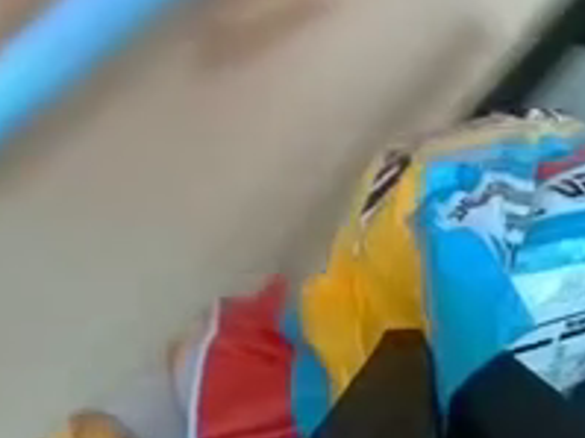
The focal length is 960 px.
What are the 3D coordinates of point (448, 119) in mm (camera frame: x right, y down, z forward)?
(43, -27, 257)

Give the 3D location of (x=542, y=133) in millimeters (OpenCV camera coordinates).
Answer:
(33, -11, 122)

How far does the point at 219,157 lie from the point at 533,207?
4.84 inches

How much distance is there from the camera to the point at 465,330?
9.9cm

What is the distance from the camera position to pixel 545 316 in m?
0.11

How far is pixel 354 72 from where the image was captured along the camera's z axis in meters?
0.23

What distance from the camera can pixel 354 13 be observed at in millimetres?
223

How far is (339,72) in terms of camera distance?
23.0cm

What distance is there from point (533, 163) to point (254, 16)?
0.354 ft

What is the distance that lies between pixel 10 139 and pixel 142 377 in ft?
0.26

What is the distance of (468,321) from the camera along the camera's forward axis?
100mm

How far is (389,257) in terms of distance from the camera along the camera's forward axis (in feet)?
0.36

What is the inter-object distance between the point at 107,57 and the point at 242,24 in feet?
0.10

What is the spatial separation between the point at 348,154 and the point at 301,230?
2.4 cm

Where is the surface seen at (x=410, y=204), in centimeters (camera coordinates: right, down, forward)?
(1.4, -0.2, 10.8)

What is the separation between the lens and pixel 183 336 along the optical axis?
24.9 cm

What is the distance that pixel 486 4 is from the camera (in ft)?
0.79
